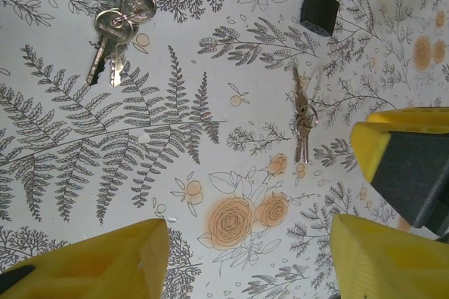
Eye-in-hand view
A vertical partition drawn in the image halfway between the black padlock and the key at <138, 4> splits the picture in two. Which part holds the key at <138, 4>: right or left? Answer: left
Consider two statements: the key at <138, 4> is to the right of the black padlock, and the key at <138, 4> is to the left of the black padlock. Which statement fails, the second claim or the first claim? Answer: the first claim
